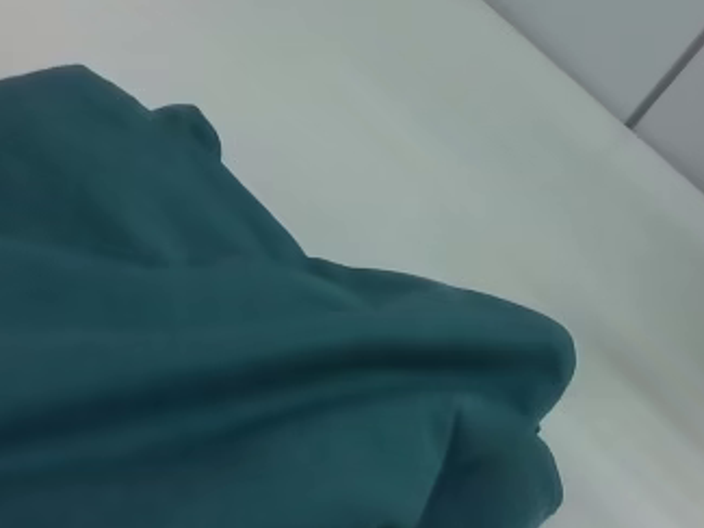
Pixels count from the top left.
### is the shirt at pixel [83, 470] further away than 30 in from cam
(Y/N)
N

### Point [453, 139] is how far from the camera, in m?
About 0.691 m from the camera.

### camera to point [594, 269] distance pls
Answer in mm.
Maybe 663 mm.

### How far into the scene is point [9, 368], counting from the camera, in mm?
Approximately 279 mm.

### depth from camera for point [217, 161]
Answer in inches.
16.5 in.

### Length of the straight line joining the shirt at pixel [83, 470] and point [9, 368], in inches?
1.1 in or so.

